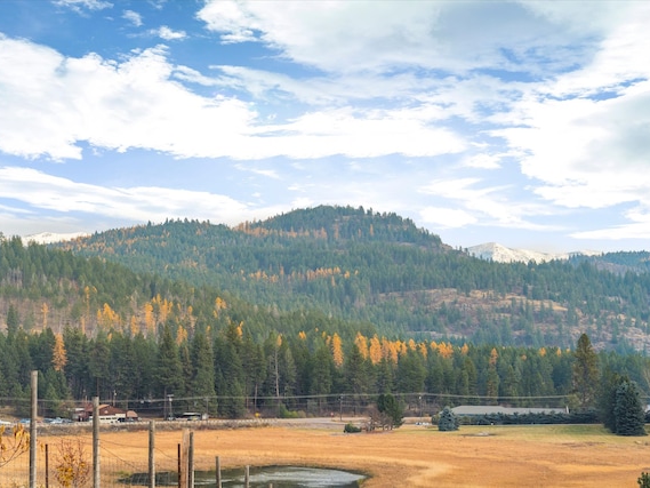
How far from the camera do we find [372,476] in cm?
7581

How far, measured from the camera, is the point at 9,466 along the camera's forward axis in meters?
69.4

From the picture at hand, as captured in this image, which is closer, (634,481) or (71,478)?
(71,478)

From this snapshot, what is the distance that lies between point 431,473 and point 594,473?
16.3 m

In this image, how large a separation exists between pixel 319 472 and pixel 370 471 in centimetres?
545

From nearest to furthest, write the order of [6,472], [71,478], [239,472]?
[71,478], [6,472], [239,472]

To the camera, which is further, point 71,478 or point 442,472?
point 442,472

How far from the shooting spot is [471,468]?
79.1 meters

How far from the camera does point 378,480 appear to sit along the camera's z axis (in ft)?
236

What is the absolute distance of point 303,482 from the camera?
7003 cm

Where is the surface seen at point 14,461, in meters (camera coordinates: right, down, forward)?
(-29.82, 20.86, 71.05)

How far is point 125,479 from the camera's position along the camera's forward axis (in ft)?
222

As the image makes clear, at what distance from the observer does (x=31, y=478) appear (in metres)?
20.6

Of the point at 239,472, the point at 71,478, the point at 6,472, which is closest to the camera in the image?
the point at 71,478

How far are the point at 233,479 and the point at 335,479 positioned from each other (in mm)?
10025

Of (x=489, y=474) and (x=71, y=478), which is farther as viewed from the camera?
(x=489, y=474)

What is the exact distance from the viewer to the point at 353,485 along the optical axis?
6960cm

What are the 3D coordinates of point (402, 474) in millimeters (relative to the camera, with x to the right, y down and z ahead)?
(7764, 23103, 74538)

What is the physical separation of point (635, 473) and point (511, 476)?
41.0 feet

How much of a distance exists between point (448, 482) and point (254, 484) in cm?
1783

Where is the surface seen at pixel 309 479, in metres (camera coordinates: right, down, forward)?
(-1.57, 23.03, 72.73)

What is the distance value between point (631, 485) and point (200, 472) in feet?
138

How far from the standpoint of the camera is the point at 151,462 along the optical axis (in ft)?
83.3
